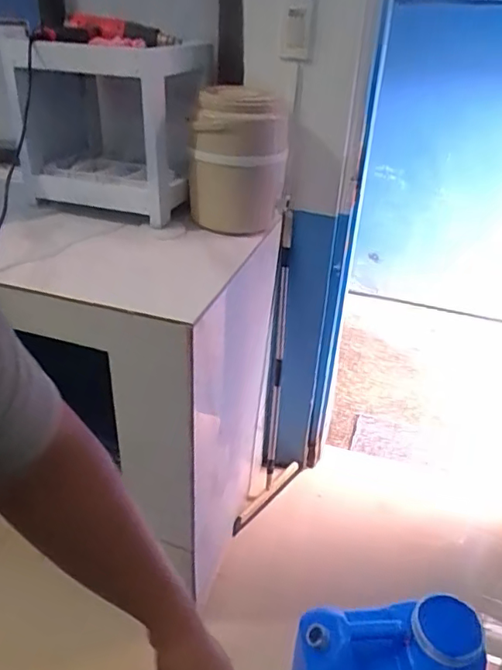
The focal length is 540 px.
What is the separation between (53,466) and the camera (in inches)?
17.20

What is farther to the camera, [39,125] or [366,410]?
[366,410]

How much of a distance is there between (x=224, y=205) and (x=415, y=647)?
940mm

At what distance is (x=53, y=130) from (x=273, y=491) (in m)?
1.214

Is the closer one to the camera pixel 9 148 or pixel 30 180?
pixel 30 180

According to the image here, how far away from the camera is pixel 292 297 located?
162.2 cm

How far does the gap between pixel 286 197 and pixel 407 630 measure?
92.9 cm

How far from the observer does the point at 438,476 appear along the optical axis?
2.083 meters

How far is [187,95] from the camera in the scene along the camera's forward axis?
3.753 feet

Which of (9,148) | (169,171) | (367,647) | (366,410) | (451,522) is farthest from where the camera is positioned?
(366,410)

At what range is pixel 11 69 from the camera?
1151 mm

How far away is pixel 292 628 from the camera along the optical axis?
4.491ft

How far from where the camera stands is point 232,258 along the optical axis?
1.173 m

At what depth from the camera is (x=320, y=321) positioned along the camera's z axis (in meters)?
1.611

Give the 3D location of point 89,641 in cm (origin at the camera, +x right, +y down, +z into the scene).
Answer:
(-40.4, 76.8, 134.2)

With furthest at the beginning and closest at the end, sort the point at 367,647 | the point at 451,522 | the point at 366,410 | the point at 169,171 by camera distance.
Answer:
the point at 366,410
the point at 451,522
the point at 169,171
the point at 367,647

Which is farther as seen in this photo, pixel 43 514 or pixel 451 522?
pixel 451 522

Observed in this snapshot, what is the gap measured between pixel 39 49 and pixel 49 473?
1007 millimetres

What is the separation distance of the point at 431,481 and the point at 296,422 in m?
0.647

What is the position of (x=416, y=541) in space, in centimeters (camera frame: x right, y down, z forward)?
(62.0, 77.5, 202.2)

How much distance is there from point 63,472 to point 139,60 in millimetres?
896

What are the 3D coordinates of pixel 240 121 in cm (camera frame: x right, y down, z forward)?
(-2.1, -43.0, 108.7)

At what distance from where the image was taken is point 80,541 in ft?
1.494
